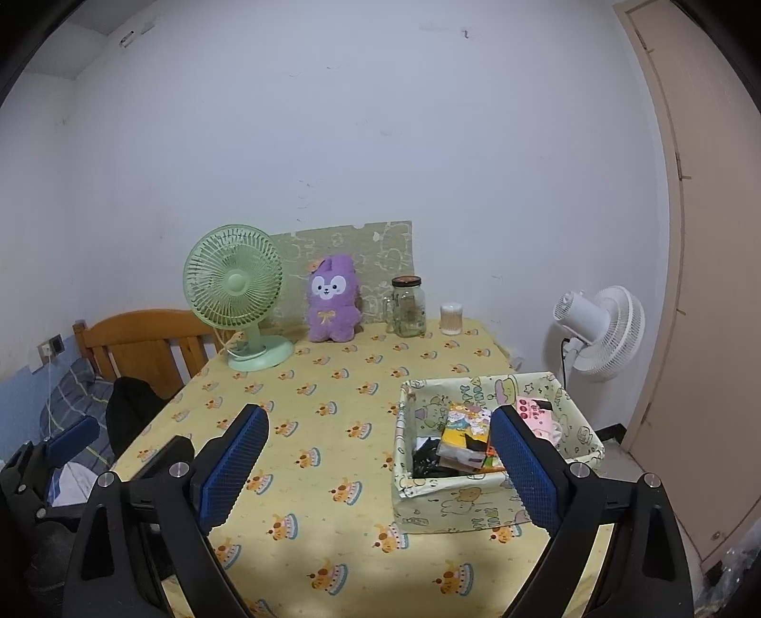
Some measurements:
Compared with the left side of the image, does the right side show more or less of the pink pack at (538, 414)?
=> More
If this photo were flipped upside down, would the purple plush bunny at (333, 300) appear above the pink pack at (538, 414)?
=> No
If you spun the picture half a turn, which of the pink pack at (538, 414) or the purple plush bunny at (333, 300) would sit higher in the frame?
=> The pink pack
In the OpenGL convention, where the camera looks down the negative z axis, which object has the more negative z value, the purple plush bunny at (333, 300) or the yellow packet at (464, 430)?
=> The purple plush bunny
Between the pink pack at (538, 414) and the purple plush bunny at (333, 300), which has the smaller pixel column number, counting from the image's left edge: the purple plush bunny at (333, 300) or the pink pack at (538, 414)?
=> The purple plush bunny
